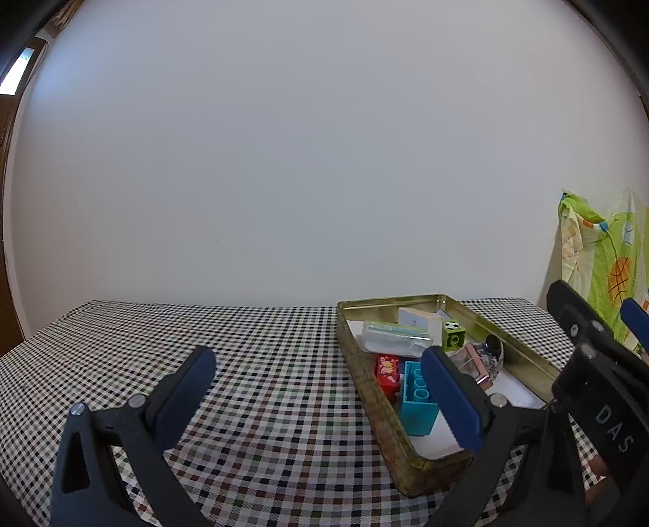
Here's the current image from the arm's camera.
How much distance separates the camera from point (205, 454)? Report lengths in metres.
approximately 0.155 m
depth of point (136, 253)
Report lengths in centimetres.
approximately 48.4 cm
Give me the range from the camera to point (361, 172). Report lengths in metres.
approximately 0.431 m
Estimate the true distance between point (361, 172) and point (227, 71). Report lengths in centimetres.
approximately 36.4 cm
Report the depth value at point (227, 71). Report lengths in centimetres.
approximately 36.3 cm
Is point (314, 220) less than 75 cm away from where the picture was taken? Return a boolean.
true
